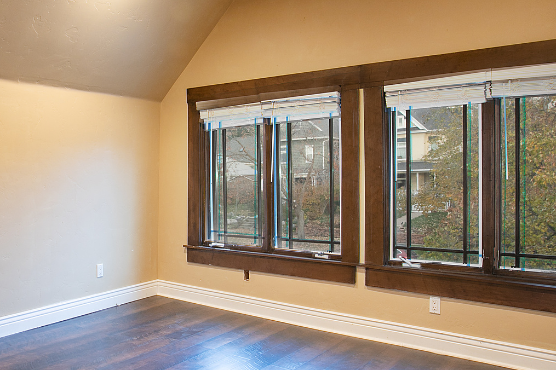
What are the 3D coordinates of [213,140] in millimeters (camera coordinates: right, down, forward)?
(-679, -449, 5396)

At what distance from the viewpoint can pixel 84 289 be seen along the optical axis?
4.74m

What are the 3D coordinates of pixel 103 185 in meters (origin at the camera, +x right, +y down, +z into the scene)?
(-1.71, 0.00, 4.94)

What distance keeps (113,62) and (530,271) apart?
367cm

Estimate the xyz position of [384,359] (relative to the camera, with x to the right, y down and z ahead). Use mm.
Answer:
(727, 1254, 3968)

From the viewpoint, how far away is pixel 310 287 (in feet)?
15.5

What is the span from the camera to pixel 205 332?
173 inches

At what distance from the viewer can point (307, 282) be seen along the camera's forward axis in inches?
187

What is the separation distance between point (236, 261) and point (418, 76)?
2280 mm

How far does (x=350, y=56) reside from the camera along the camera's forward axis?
4.56 m

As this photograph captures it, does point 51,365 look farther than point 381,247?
No

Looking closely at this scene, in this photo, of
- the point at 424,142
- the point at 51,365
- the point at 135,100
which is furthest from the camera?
the point at 135,100

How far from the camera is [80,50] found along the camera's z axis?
4.29 m

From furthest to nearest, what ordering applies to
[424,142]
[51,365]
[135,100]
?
[135,100]
[424,142]
[51,365]

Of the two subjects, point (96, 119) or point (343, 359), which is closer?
point (343, 359)

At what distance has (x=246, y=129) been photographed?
17.1 ft

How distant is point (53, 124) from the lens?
4.43 m

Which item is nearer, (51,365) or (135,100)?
(51,365)

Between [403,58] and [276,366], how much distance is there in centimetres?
250

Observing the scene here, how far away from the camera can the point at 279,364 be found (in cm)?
373

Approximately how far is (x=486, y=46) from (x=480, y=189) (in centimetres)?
99

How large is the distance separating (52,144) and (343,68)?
2.57 meters

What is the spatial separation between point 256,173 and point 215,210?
64 centimetres
